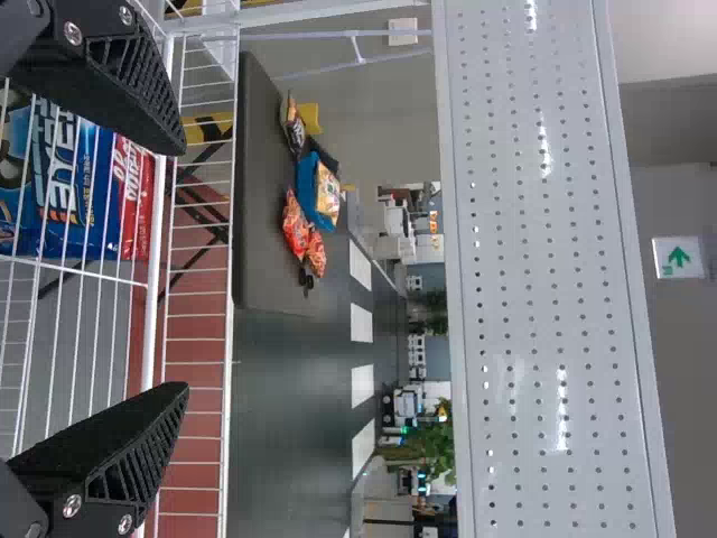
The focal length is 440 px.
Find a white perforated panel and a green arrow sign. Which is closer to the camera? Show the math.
White perforated panel: pixel (537, 269), depth ~ 44.5 cm
Green arrow sign: pixel (678, 257), depth ~ 230.0 cm
Comparison: 44.5 < 230.0
Closer: white perforated panel
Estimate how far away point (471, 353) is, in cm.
44.1
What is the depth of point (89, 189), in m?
0.48
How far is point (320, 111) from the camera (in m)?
1.81
